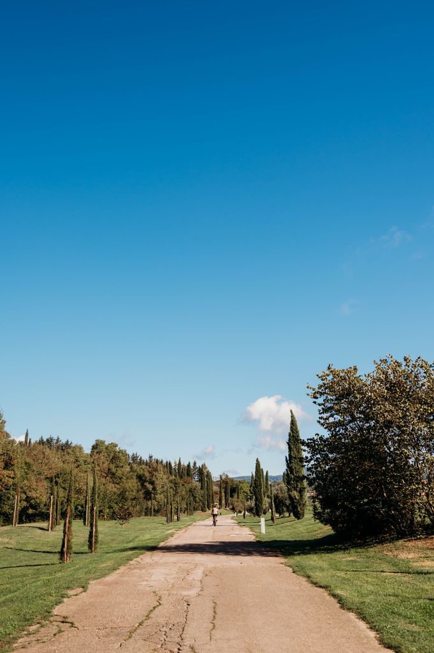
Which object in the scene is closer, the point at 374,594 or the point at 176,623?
the point at 176,623

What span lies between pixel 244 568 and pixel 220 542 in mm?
10761

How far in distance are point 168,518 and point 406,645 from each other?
48004mm

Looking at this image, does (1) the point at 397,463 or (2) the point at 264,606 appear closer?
(2) the point at 264,606

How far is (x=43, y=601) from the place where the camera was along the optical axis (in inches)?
431

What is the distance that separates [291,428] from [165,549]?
36.5 meters

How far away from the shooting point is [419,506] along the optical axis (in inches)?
811

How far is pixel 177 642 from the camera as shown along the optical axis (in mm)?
7777

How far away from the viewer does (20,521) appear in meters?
61.0

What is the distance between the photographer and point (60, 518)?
57.7 metres

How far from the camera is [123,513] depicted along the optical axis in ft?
180

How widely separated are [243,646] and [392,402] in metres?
15.2

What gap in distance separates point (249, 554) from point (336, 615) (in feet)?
39.1

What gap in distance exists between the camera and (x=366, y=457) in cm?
2050

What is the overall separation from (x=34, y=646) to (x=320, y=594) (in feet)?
23.3

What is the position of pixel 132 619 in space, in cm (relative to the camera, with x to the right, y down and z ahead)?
(-176, 612, 938)

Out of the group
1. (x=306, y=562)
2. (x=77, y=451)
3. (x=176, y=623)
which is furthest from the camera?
(x=77, y=451)

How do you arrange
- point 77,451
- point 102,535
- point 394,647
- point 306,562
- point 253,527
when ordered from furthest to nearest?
point 77,451
point 253,527
point 102,535
point 306,562
point 394,647

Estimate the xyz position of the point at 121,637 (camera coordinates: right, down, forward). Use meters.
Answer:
(-1.73, 5.63, 8.13)

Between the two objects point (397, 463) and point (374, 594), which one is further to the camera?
point (397, 463)

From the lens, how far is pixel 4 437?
4597 centimetres

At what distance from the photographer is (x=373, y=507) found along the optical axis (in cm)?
2136

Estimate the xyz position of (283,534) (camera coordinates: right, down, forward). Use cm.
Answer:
(487, 1525, 3300)
